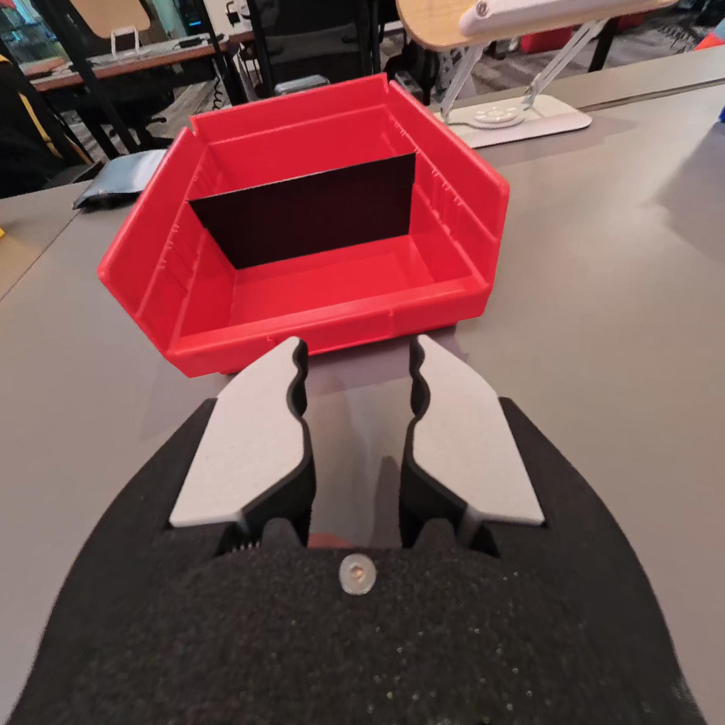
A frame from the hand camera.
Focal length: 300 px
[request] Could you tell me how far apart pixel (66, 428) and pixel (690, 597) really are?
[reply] They're about 37.7 centimeters apart.
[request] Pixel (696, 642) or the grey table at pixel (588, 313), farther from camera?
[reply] The grey table at pixel (588, 313), by depth.
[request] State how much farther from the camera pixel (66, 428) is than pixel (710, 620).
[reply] That's about 10.1 centimeters.
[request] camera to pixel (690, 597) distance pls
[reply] I'd say 13.0 centimeters.
